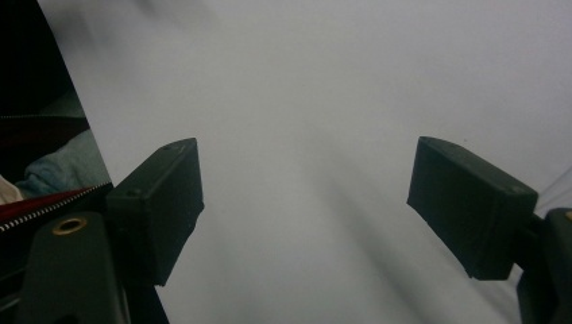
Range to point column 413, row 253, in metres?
0.142 m

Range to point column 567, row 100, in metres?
0.154 m

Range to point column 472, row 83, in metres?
0.172 m

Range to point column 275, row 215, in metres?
0.168 m

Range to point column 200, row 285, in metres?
0.162 m

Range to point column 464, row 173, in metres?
0.080 m

